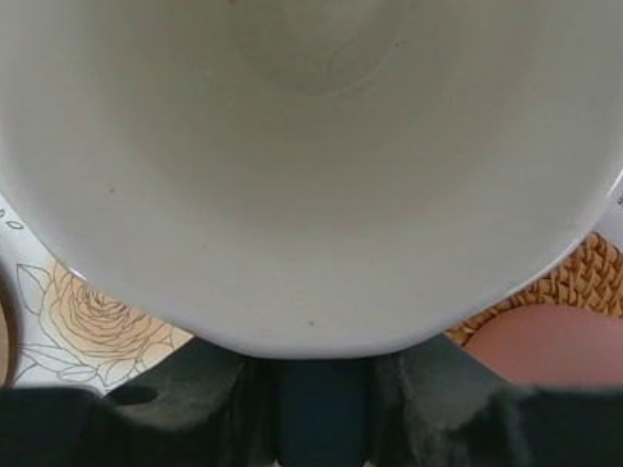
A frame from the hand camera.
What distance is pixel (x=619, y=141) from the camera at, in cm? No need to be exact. 8 centimetres
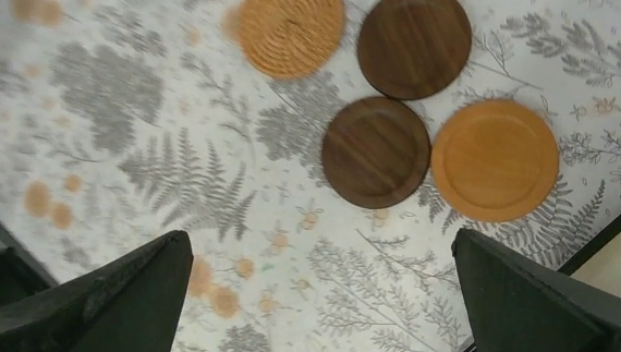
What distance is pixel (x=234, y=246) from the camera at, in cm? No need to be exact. 43 centimetres
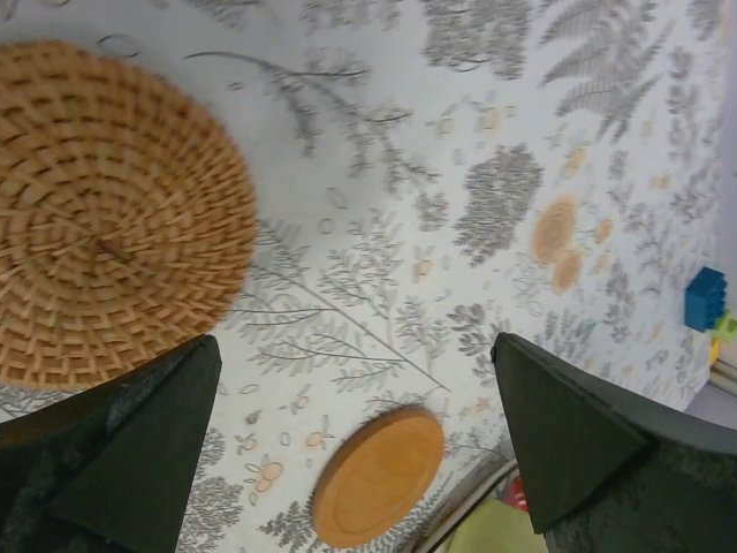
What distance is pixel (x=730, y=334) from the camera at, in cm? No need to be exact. 53 centimetres
